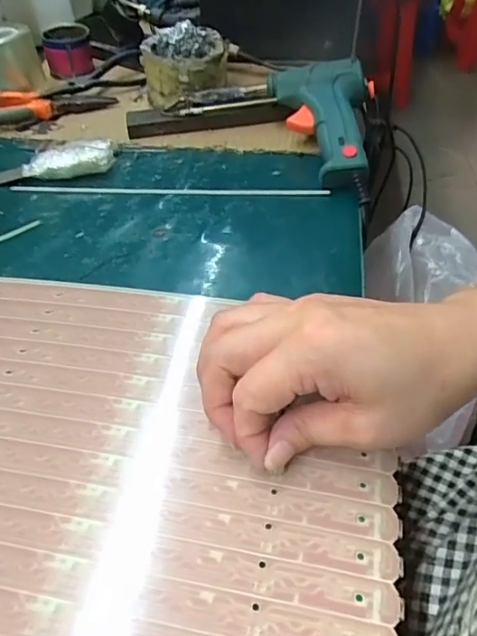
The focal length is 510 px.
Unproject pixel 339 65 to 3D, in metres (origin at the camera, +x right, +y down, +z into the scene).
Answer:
(0.094, -0.236, 0.476)

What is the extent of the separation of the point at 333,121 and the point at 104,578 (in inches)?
15.58

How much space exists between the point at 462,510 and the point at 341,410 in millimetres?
175

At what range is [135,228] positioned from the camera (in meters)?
0.417

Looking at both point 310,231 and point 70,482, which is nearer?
point 70,482

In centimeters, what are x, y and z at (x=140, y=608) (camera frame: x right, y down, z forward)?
(-4.1, 12.3, 21.5)

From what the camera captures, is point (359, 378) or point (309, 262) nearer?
point (359, 378)

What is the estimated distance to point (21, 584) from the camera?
0.223m

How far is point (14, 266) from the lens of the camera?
1.267ft

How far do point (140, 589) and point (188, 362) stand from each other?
0.126 m

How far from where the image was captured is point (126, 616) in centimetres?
21.3

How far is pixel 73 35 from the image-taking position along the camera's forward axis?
23.83 inches

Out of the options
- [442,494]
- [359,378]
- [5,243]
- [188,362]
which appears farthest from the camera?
[5,243]

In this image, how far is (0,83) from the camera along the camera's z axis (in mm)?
565

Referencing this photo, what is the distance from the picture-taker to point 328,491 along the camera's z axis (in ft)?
0.822

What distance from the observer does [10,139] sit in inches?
20.77

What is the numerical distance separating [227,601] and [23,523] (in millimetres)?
104

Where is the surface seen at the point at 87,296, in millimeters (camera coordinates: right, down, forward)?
(-105, -15, 353)

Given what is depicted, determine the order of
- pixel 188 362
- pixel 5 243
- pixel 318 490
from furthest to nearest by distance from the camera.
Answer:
pixel 5 243 → pixel 188 362 → pixel 318 490

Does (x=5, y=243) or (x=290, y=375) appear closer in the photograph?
(x=290, y=375)

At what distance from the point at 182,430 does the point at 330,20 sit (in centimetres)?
57.4

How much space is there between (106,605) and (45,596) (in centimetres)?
2.7

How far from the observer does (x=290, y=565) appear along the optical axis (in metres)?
0.226
